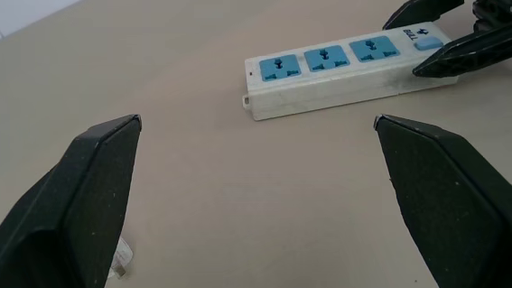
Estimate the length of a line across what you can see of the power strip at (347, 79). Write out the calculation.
Real span: about 5.7 cm
Edge pixels: (340, 40), (352, 102)
Span in pixels = sqrt((352 - 340)^2 + (102 - 40)^2) = 63 px
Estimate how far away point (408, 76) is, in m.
0.286
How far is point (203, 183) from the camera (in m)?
0.275
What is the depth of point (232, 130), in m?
0.313
